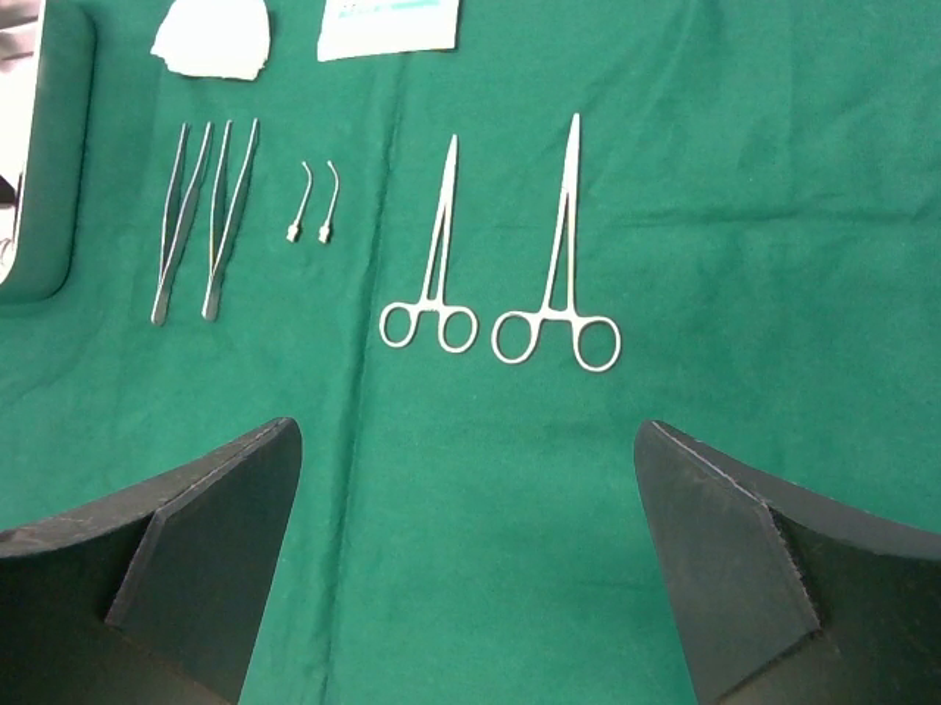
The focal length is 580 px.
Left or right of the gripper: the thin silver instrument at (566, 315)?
Right.
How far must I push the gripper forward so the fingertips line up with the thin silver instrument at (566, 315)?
12.8 centimetres.
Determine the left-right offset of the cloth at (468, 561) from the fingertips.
Right: 0.3 centimetres.
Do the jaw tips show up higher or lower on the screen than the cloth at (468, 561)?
Higher.
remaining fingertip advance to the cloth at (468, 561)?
2.9 centimetres.
